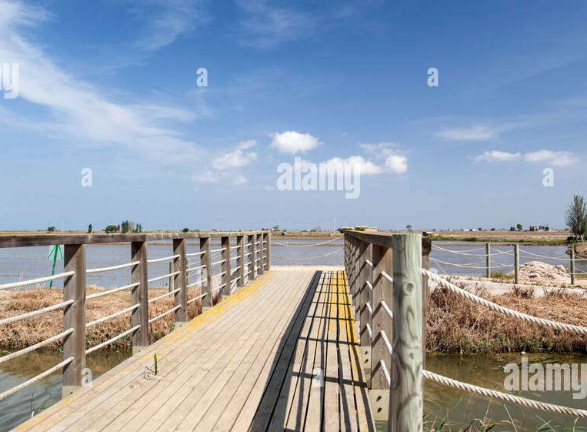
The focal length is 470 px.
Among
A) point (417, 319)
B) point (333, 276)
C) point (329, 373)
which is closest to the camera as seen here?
point (417, 319)

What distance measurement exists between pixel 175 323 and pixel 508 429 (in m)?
4.29

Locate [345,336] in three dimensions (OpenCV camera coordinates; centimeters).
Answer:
(66, 151, 581)

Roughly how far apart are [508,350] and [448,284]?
819 centimetres

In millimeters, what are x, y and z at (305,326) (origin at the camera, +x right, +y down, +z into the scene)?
(184, 1501, 6327)

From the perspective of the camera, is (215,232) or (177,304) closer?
(177,304)

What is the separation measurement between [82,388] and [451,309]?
7961 mm

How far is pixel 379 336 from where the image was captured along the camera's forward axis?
3.14m

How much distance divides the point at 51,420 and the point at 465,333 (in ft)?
26.3

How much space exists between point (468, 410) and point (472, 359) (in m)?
3.37

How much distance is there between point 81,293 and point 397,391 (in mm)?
2722

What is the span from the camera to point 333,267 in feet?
55.4

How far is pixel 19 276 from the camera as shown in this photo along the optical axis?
1793 centimetres

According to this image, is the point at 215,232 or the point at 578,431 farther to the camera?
the point at 215,232

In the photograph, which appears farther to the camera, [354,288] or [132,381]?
[354,288]

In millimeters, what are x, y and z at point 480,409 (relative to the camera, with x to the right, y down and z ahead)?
(2359, 2434, 5742)

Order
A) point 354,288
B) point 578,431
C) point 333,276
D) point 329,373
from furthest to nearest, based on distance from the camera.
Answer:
point 333,276 > point 354,288 > point 578,431 > point 329,373

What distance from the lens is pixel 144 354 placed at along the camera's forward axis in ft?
15.6

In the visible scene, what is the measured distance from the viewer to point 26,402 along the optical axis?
635cm

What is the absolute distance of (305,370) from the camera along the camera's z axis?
13.9 ft

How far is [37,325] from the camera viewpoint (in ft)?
31.8

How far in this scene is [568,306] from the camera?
1038 cm

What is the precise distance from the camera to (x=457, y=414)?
5.57 metres
